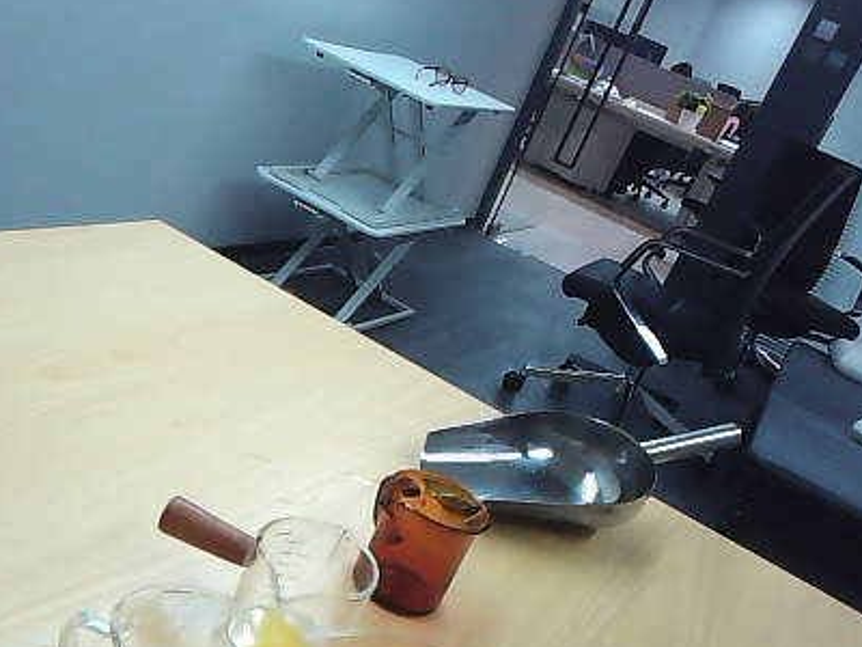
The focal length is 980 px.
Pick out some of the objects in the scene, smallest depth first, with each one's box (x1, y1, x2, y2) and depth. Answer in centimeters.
amber glass cup: [371, 470, 491, 615], 50.7 cm
metal scoop: [420, 410, 743, 528], 70.1 cm
white folding stand: [259, 39, 513, 330], 294.8 cm
black office chair: [610, 132, 687, 205], 524.7 cm

